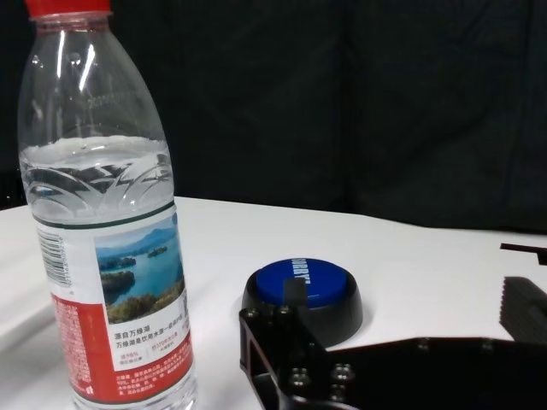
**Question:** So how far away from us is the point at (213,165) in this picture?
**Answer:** I'd estimate 634 mm.

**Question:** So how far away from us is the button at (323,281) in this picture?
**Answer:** I'd estimate 359 mm.

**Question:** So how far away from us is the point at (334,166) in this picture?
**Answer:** I'd estimate 598 mm.

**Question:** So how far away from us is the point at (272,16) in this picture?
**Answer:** I'd estimate 538 mm.

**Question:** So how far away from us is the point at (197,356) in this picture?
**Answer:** I'd estimate 339 mm.

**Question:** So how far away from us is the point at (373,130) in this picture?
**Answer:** I'd estimate 549 mm.

